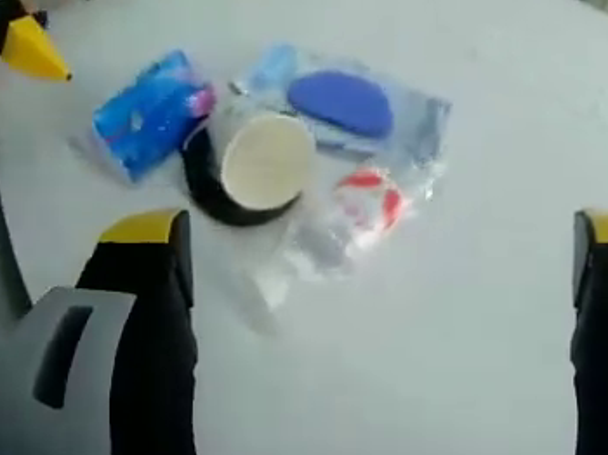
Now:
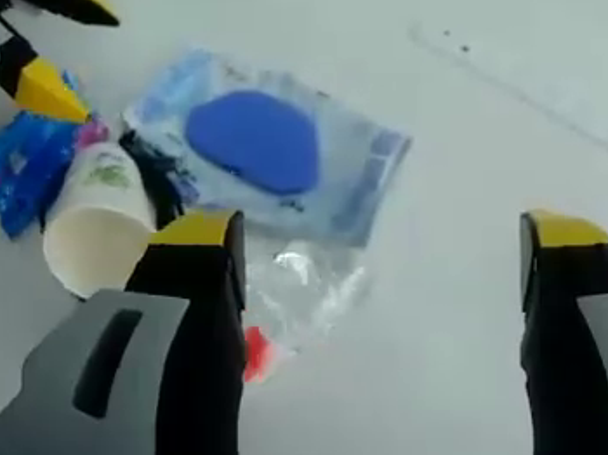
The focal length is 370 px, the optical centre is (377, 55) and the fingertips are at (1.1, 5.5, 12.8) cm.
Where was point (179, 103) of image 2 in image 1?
[280, 77]
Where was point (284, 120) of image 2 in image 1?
[361, 89]
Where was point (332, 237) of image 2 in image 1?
[410, 157]
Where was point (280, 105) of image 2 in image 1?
[356, 79]
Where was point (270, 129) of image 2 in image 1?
[351, 94]
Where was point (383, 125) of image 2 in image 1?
[430, 94]
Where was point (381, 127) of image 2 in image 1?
[429, 95]
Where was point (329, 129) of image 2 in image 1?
[394, 95]
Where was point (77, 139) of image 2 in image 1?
[196, 101]
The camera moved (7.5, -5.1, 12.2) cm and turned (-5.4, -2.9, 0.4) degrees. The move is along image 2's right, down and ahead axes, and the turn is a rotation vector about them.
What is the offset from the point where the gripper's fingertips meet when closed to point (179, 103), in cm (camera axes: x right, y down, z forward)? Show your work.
In image 1: (280, 77)
Lens distortion: too large to triangulate
Depth ≈ 26.7 cm
Right of the camera ≈ -16.0 cm
Down from the camera ≈ 3.8 cm
From the fingertips = (right, down, depth) - fingertips = (-16.0, 3.8, 26.7) - (1.1, 5.5, 12.8) = (-17.1, -1.7, 13.9) cm
Would the fingertips close on that exact spot? no
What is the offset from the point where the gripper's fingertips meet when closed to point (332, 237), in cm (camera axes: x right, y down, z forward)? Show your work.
In image 1: (410, 157)
Lens distortion: too large to triangulate
Depth ≈ 19.6 cm
Right of the camera ≈ -2.6 cm
Down from the camera ≈ 10.6 cm
From the fingertips = (right, down, depth) - fingertips = (-2.6, 10.6, 19.6) - (1.1, 5.5, 12.8) = (-3.7, 5.1, 6.8) cm
Would the fingertips close on that exact spot? no
